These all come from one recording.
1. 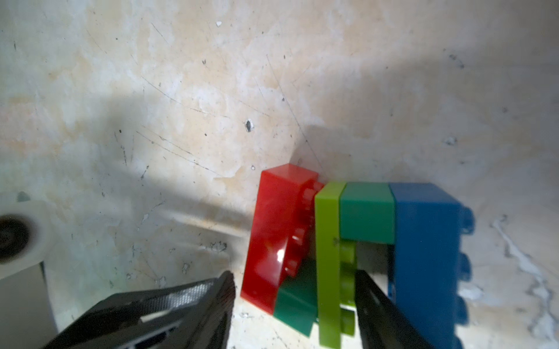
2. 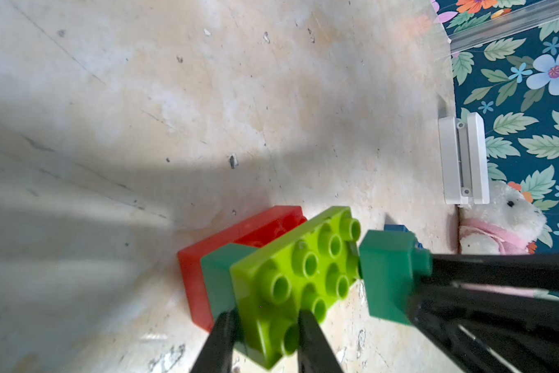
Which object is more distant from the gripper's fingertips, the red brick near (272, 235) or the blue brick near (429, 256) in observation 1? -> blue brick
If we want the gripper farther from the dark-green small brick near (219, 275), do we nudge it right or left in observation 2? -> right
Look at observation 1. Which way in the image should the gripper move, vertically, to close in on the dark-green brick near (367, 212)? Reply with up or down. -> up
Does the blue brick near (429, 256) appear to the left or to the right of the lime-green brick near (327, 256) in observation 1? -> right
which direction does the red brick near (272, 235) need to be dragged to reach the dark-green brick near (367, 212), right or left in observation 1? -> right
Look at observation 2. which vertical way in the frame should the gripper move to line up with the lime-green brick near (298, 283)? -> up
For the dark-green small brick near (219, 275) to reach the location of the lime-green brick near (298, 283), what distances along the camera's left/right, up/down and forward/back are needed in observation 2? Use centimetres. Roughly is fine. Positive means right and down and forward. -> (3, 0, 0)
